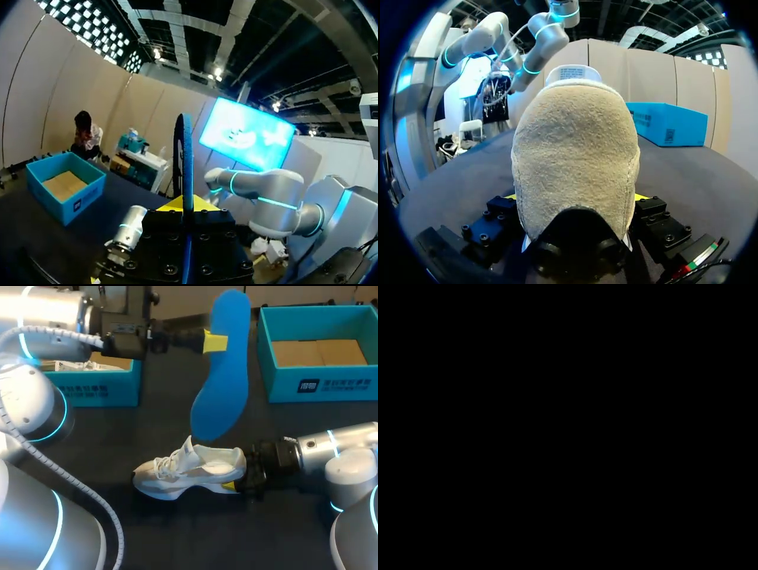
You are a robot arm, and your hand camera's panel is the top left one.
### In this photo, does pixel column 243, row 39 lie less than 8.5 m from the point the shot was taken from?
Yes.

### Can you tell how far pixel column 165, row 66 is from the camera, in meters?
Its depth is about 7.893 m.

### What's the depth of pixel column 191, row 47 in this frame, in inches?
About 226.4 in from the camera.

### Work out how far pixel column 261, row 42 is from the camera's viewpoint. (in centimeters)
371.9 cm.

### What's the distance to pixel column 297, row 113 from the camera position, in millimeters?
Roughly 6115 mm from the viewpoint.

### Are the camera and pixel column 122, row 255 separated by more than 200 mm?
Yes.

